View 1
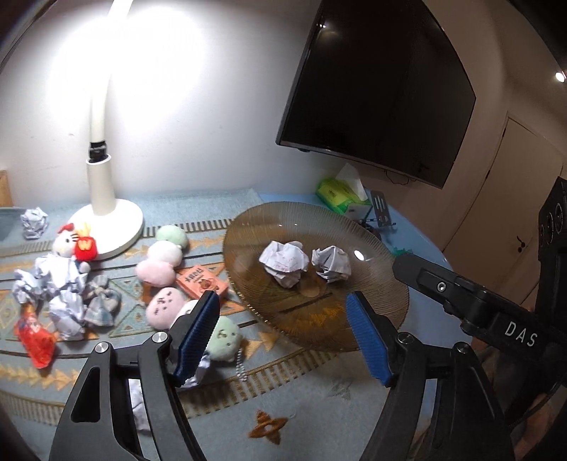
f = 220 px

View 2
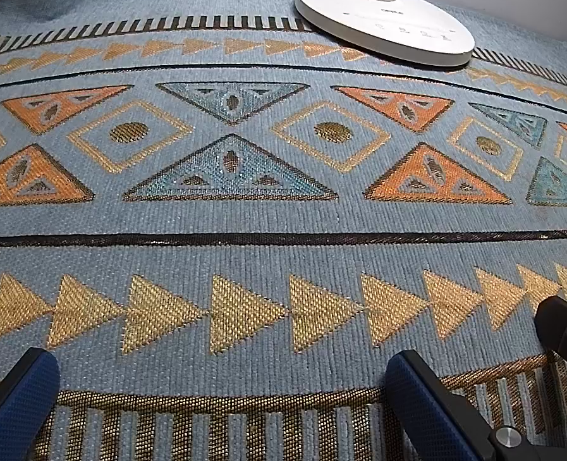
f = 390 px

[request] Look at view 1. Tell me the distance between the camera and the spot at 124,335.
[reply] 17.8 cm
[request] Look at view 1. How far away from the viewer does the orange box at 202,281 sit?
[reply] 25.3 cm
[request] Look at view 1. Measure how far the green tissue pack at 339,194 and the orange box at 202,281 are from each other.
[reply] 40.9 cm
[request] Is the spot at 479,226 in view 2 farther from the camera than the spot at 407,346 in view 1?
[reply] Yes
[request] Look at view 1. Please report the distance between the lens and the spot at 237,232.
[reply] 28.6 cm
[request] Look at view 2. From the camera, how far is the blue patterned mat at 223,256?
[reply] 13.3 cm
